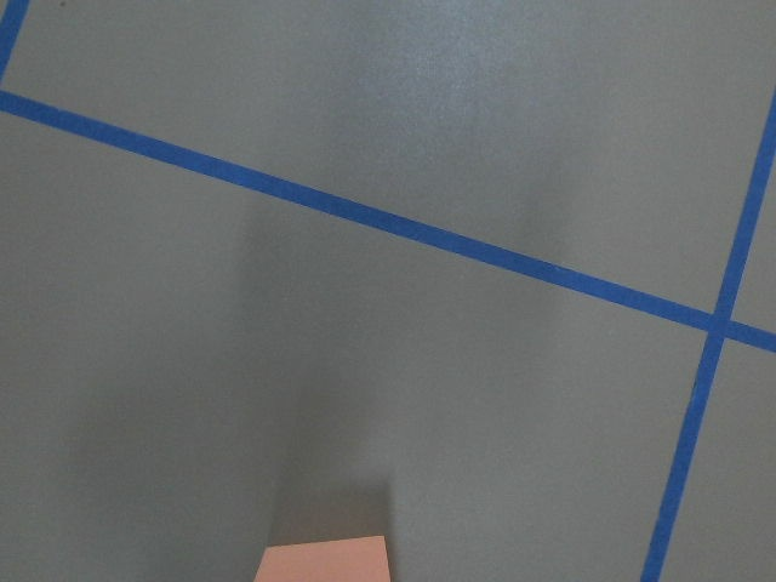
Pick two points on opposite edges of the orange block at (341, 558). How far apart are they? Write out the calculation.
Actual size ≈ 6.1 cm
Edge pixels: (262, 558), (386, 558)
Size in the image = 386 − 262 = 124 px
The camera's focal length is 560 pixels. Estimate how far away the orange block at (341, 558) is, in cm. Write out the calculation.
Depth = focal length × actual size / size in the image = 560 × 6.1 / 124 = 27.5 cm
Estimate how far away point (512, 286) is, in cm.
29.6
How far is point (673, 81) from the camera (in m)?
0.305
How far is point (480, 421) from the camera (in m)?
0.293
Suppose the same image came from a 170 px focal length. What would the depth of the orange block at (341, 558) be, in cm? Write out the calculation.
Depth = focal length × actual size / size in the image = 170 × 6.1 / 124 = 8.4 cm
